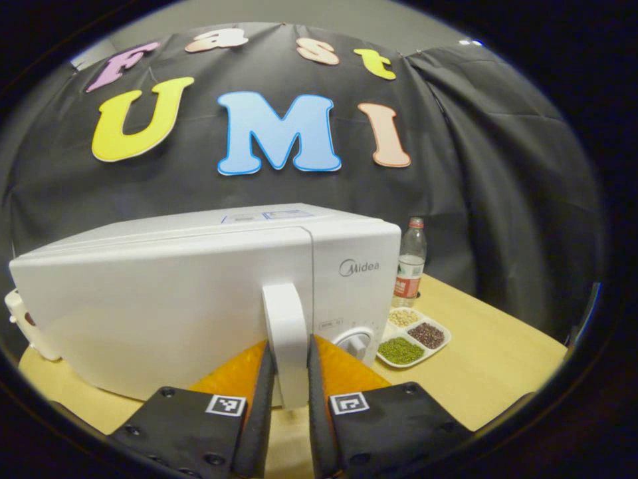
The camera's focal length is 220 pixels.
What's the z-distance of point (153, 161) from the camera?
40.7 centimetres, roughly.
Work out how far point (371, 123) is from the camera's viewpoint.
About 66.3 centimetres.
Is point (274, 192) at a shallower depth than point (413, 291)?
No
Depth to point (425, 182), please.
76.4 centimetres.
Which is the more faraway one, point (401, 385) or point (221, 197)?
I think point (221, 197).
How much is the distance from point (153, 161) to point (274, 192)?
I get 36.8 centimetres.
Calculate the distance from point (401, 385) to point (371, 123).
Roughly 83.0 centimetres in a straight line.
